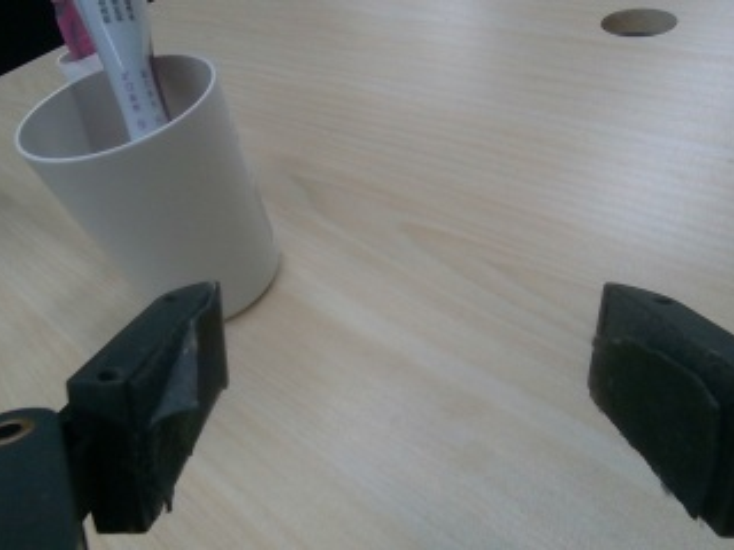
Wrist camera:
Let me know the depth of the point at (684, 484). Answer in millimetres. Roughly 75 millimetres.
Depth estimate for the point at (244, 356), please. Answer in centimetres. 22.0 centimetres, roughly.
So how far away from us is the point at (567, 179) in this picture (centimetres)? About 26.0 centimetres.
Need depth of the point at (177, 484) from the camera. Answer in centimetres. Estimated at 18.5 centimetres.
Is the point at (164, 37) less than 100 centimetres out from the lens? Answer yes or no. yes
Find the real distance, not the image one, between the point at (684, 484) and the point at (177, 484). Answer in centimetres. Approximately 16.9 centimetres.
